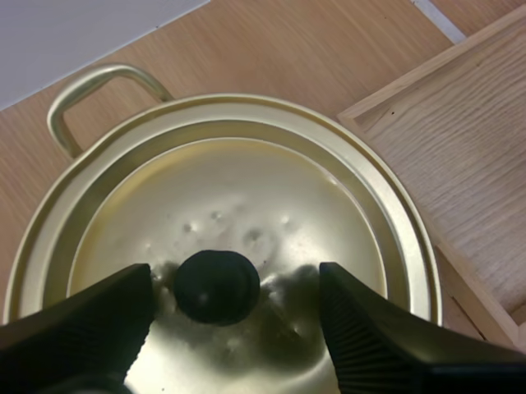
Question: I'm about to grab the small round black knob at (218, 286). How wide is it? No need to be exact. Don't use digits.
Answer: Three centimetres

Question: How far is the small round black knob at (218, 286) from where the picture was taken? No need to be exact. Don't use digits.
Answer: Ten centimetres

